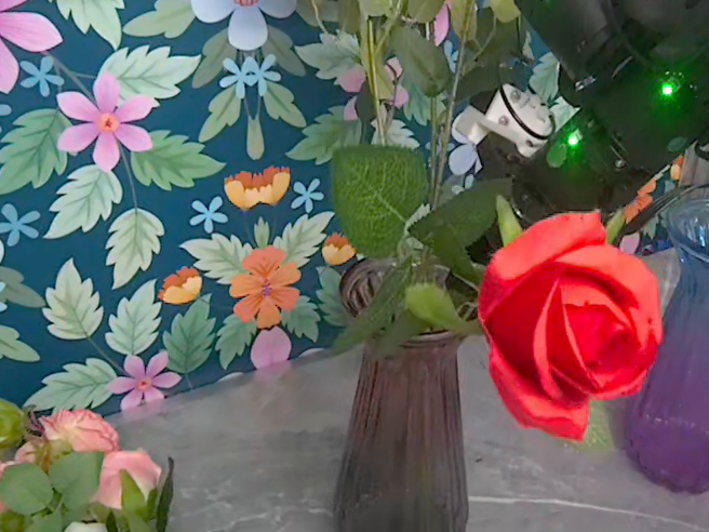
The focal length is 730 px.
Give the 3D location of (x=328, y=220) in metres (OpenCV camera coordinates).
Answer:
(-0.021, -0.044, 0.738)

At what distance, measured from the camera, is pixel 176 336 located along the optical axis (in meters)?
0.724

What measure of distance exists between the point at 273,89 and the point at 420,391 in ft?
0.986

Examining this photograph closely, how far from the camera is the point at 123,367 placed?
2.341 feet

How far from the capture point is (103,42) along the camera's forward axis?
1.907ft

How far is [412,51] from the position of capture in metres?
0.488

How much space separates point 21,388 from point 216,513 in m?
0.203

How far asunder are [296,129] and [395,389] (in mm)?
283

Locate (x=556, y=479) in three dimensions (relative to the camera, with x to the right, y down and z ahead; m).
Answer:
(0.179, 0.174, 0.625)

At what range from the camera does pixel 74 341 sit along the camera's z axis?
682mm

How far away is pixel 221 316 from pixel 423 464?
291 mm

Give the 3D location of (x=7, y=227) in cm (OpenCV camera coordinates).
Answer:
(-26.3, -3.1, 61.5)

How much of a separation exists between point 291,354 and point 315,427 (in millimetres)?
117

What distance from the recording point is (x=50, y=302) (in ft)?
2.156

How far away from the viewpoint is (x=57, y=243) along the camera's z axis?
637 millimetres

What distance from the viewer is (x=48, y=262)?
2.102 feet

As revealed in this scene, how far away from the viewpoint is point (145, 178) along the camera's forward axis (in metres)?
0.644

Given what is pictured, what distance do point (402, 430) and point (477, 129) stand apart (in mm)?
198
